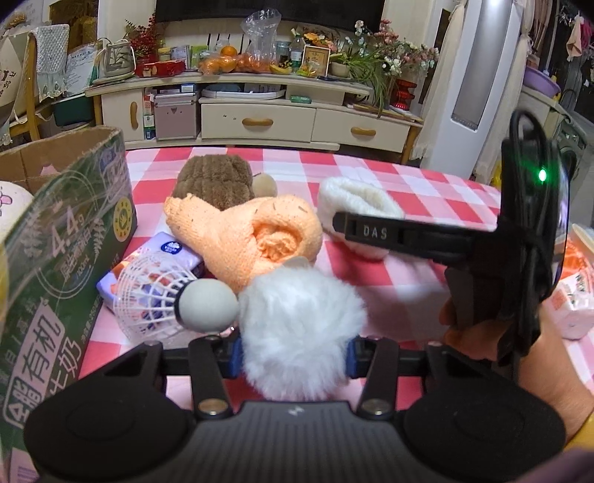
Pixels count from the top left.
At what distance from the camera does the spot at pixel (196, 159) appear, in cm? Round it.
20 cm.

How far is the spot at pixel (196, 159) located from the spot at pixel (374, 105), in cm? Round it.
131 cm.

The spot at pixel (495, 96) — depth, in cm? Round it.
99 cm.

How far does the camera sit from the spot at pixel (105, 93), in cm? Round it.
85 cm.

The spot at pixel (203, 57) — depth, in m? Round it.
0.93 m.

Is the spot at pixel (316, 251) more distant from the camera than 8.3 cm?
Yep.

